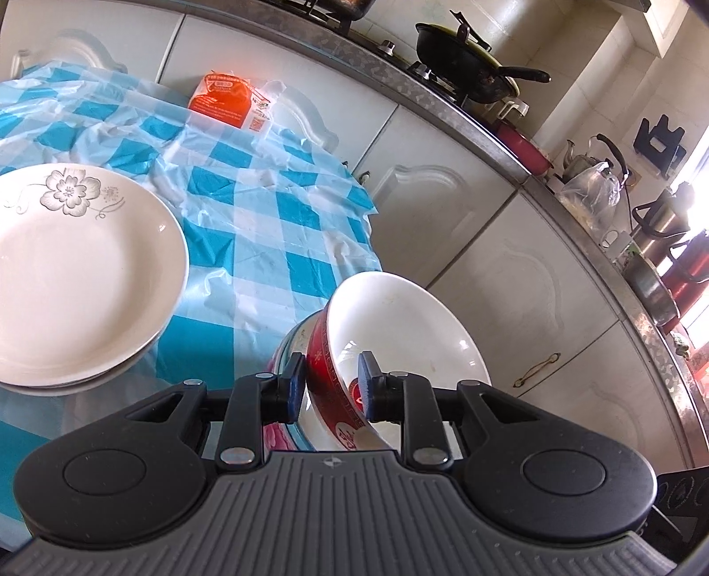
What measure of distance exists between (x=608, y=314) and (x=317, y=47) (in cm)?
71.7

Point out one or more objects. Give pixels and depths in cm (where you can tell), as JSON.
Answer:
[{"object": "red bowl", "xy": [399, 350], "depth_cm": 19.9}, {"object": "plates", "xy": [80, 275]}, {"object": "checked tablecloth", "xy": [266, 213]}]

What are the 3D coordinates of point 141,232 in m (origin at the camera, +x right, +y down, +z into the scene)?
(-0.131, -0.036, 0.181)

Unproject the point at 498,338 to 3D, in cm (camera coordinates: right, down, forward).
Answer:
(38.0, 12.5, 74.9)

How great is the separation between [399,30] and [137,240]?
0.96 metres

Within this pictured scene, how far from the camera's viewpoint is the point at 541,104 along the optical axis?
2.834 feet

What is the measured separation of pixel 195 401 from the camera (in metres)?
0.08

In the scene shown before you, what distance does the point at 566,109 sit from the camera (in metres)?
0.83

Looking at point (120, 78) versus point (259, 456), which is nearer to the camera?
point (259, 456)

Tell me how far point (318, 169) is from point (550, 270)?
1.859 ft

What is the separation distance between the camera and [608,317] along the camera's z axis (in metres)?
0.51

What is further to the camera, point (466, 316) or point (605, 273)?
point (466, 316)

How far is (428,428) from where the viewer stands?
2.83 inches

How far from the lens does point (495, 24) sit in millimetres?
699

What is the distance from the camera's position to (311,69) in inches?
16.79

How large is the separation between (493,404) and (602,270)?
26.29 inches

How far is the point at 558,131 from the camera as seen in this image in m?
0.89

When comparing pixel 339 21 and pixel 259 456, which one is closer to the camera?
pixel 259 456
